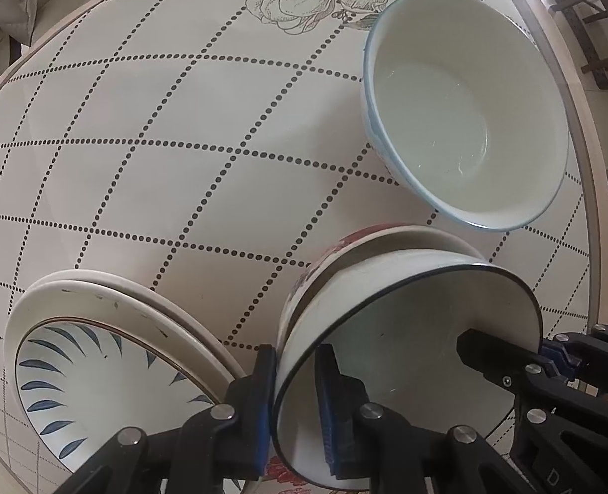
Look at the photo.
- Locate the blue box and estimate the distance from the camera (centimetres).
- I can't answer that: there isn't a blue box in the photo.
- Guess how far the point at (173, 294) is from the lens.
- roughly 17.1cm
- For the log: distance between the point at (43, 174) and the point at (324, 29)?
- roughly 20.8cm
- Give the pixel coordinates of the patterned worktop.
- (142, 134)
